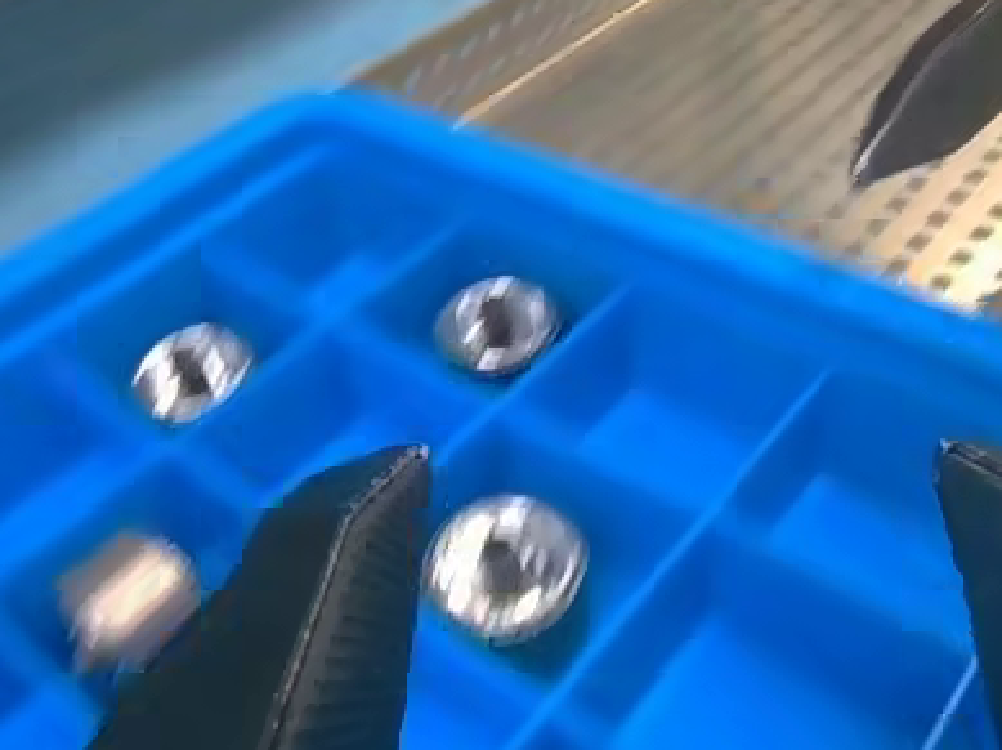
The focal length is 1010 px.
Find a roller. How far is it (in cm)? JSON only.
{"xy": [503, 563], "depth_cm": 21.4}
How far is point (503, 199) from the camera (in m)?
0.26
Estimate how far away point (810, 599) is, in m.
0.20
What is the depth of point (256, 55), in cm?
45.9
